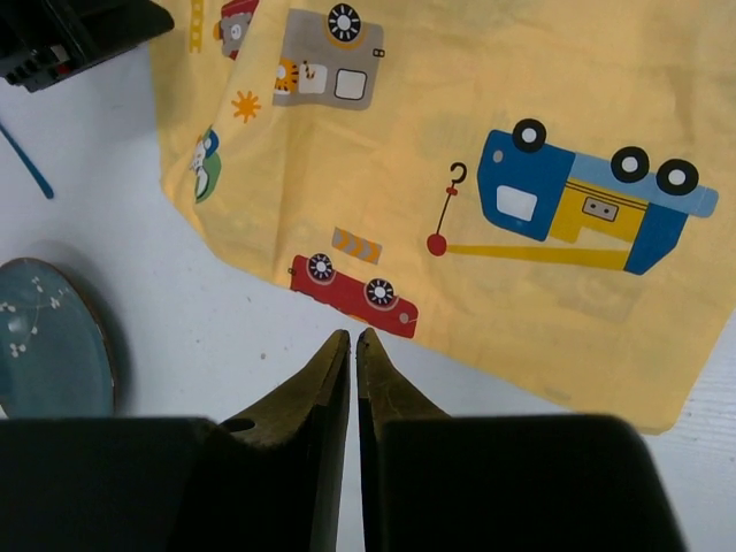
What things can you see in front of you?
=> A yellow cloth with printed vehicles, a blue-grey round dish, a thin blue stick and a black object
The surface at <384, 413> — depth in centimetres? No need to be exact.
=> 8 centimetres.
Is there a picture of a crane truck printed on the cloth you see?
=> Yes, a blue and yellow crane truck is printed on it.
Which sits in front relative to the camera, the surface at <267, 326> or the surface at <437, 48>?
=> The surface at <437, 48>.
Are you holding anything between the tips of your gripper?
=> No, nothing.
Estimate the camera's range to the surface at <436, 214>. [centimetres] No need to be exact.
=> 29 centimetres.
Which object, the surface at <125, 76> or the mat located at <460, 115>, has more distance to the camera?
=> The surface at <125, 76>.
